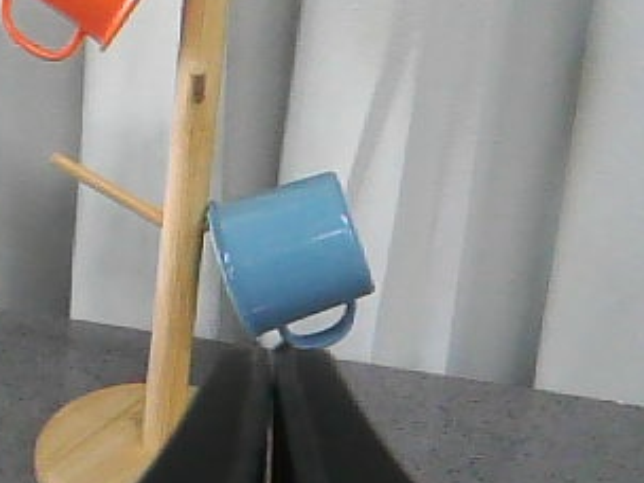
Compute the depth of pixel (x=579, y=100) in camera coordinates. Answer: Around 63.1 centimetres
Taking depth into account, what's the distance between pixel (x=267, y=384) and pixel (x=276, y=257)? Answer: Around 39.4 centimetres
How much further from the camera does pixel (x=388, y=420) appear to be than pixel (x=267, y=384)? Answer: Around 53.7 centimetres
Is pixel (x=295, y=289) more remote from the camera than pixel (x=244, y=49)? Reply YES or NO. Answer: NO
